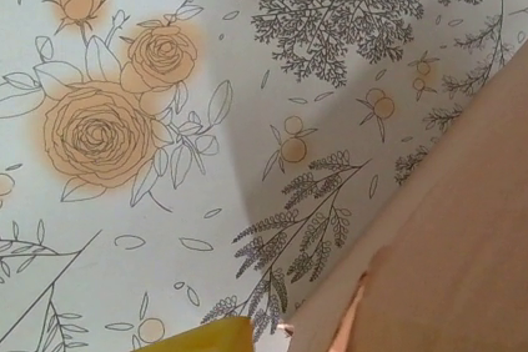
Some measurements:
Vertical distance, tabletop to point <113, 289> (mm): 0
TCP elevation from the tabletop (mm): 104
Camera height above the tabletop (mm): 199
